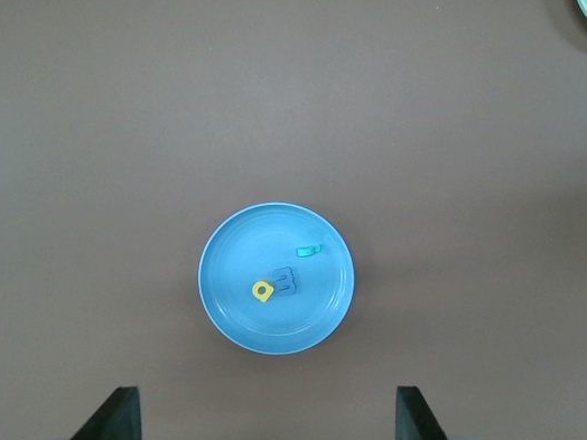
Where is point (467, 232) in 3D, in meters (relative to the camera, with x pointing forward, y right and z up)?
(0.569, 0.230, -0.016)

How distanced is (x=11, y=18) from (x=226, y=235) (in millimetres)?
376

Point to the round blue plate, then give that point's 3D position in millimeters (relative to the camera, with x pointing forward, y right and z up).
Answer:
(229, 311), at (569, -85, -121)

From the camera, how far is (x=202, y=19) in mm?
542

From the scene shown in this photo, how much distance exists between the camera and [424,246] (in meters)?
0.57

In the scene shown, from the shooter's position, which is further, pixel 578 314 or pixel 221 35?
pixel 578 314

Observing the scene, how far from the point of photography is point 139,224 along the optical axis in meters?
0.57

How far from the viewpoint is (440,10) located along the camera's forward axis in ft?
1.78

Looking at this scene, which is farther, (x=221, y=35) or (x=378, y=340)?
(x=378, y=340)

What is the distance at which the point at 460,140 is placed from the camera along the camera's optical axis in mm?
558

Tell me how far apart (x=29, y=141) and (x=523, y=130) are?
0.63 metres

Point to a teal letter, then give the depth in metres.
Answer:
(309,251), 0.561 metres

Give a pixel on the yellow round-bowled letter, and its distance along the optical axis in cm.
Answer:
[262, 290], 56.8 cm

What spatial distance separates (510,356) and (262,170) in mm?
421

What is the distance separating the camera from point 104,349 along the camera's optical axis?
0.58 metres

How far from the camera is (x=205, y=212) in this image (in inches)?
22.25

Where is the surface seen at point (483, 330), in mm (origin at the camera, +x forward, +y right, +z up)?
(582, 258, -151)

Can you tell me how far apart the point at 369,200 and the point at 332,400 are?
0.28 meters

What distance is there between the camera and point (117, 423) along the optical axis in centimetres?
12.9
